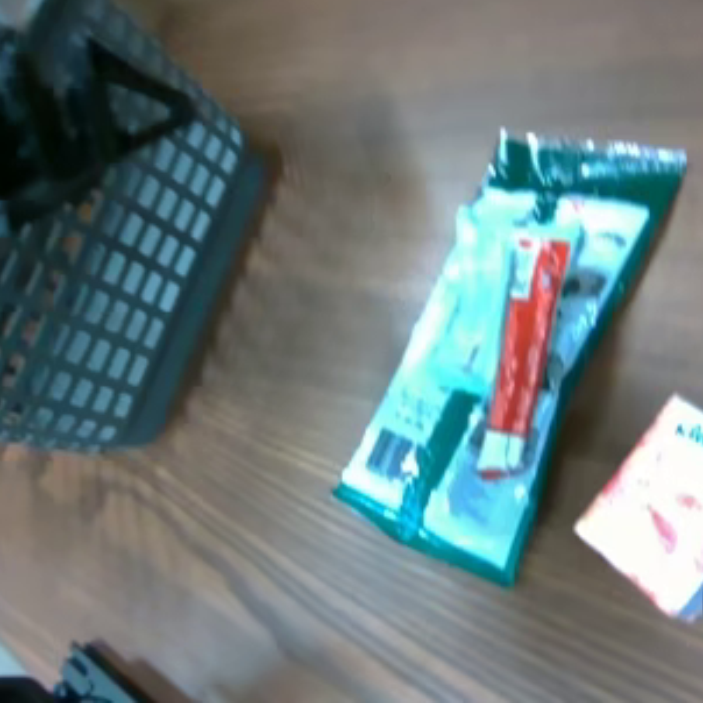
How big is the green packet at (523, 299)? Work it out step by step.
Physical size ≈ 30.0 cm
Opposite edges: (419, 547), (591, 139)
Size in pixels = √((591 - 419)² + (547 - 139)²) = 443 px
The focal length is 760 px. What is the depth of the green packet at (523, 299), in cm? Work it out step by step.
Distance from the camera = focal length · physical size / size in pixels = 760 · 30.0 / 443 = 51.5 cm
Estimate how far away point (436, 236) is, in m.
0.590
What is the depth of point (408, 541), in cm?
47.8
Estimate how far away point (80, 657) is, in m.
0.616
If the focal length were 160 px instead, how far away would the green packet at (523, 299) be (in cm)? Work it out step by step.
Distance from the camera = focal length · physical size / size in pixels = 160 · 30.0 / 443 = 10.8 cm
